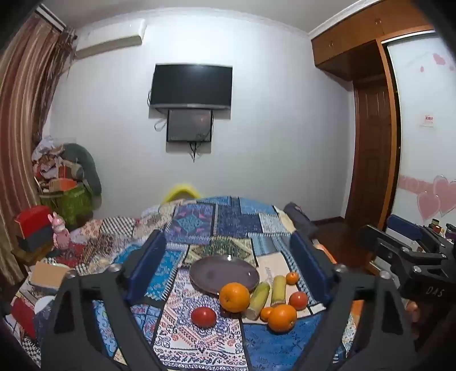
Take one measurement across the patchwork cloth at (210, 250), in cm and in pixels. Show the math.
Real span ≈ 23.3 cm
Edge pixels: (188, 249), (253, 252)
Span in the image = √((253 - 188)² + (252 - 249)²) = 65 px
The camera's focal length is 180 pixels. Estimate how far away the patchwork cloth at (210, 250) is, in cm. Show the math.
Depth = focal length × real span / span in the image = 180 × 23.3 / 65 = 64.5 cm
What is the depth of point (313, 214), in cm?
201.9
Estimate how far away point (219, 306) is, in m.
0.326
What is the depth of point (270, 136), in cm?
167.1
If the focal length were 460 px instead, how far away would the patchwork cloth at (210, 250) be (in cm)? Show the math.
Depth = focal length × real span / span in the image = 460 × 23.3 / 65 = 164.9 cm
